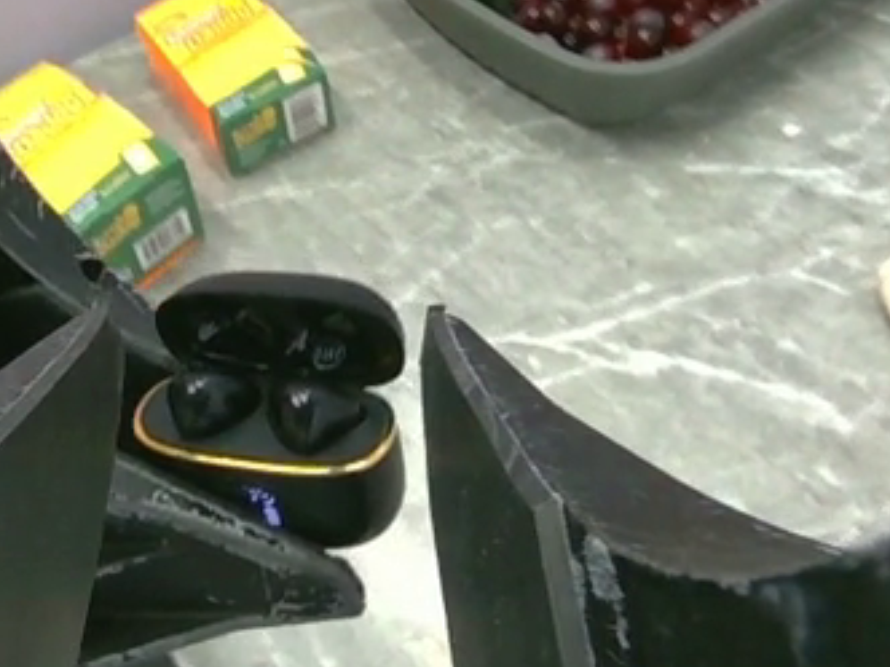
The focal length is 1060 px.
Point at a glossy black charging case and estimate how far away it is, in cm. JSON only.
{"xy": [269, 328], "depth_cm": 21.2}
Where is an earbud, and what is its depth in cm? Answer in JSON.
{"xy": [210, 400], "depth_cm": 21.0}
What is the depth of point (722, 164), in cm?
58.8
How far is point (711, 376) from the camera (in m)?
0.505
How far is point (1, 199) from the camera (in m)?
0.230
